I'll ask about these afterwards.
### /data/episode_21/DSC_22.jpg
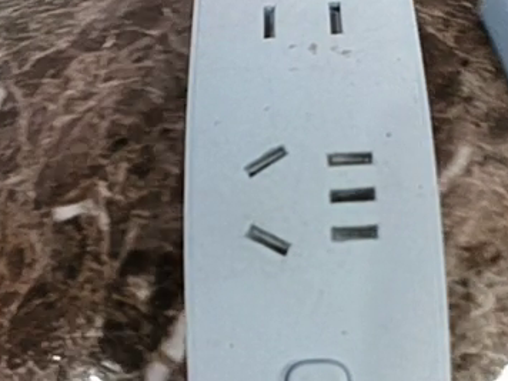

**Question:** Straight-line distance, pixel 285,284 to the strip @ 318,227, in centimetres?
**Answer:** 1.1 cm

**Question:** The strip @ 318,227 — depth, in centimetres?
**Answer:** 8.0 cm

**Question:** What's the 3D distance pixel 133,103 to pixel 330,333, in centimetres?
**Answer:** 7.6 cm

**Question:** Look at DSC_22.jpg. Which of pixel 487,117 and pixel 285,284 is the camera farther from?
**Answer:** pixel 487,117

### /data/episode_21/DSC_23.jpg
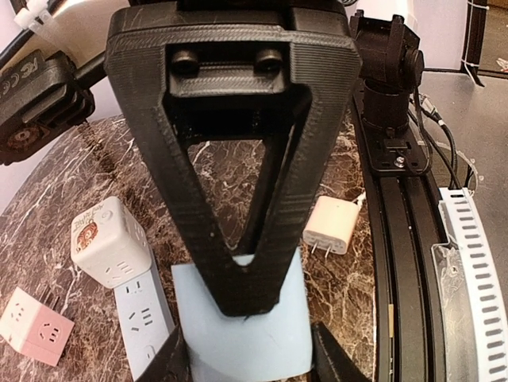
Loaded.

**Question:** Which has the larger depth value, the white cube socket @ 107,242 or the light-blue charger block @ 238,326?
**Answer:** the white cube socket

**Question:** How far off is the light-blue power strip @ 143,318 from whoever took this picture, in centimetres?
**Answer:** 20.4 cm

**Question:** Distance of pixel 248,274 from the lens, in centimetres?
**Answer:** 7.0 cm

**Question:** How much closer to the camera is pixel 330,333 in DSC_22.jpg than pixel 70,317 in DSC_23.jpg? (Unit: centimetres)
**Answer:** 16.8 cm

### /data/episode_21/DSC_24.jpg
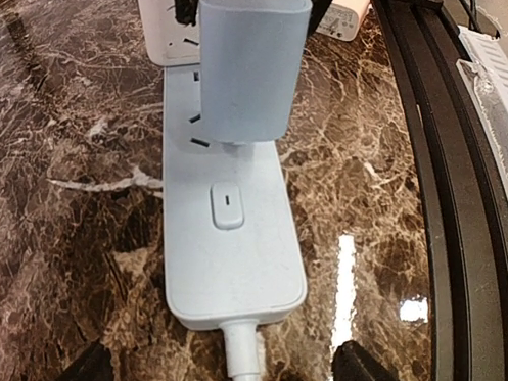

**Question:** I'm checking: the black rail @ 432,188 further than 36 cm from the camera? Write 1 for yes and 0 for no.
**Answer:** 0

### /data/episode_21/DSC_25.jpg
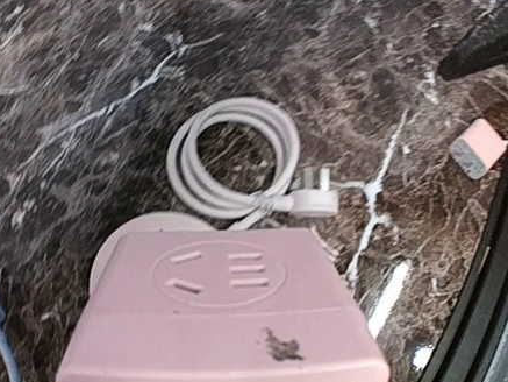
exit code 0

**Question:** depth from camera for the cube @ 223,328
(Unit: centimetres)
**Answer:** 7.1 cm

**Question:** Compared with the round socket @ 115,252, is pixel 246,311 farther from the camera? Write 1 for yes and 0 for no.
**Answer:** 0

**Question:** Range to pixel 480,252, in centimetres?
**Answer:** 31.6 cm

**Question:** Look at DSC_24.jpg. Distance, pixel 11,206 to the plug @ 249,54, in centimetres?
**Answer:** 13.7 cm

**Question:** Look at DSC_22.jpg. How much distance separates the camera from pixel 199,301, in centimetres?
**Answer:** 8.1 cm

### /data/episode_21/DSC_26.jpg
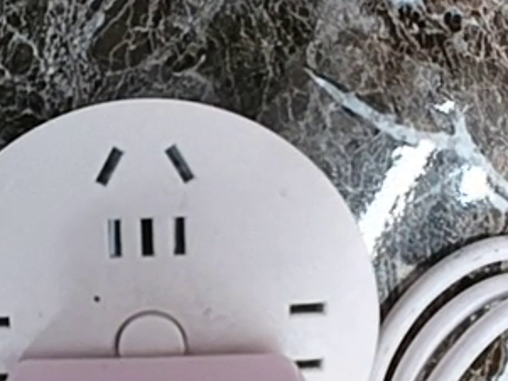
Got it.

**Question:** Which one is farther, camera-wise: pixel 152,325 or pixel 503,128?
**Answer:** pixel 503,128

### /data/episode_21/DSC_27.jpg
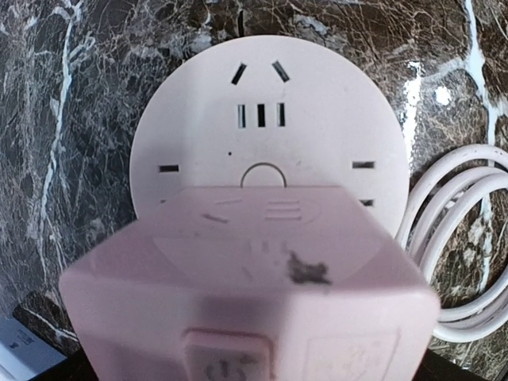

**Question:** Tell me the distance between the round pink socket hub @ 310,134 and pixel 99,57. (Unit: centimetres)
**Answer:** 11.8 cm

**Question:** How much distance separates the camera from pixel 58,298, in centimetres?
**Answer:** 15.7 cm

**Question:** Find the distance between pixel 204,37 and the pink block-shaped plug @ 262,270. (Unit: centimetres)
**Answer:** 11.1 cm

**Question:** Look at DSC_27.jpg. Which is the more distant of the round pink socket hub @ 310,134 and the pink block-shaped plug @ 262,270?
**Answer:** the round pink socket hub

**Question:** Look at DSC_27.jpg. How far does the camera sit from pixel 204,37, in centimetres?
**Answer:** 10.9 cm

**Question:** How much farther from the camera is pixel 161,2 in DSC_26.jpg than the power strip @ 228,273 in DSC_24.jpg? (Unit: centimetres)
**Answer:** 3.1 cm

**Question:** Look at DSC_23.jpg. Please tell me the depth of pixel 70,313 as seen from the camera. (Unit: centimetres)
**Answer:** 24.7 cm

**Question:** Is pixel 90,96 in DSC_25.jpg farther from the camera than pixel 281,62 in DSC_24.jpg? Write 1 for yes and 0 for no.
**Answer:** 1

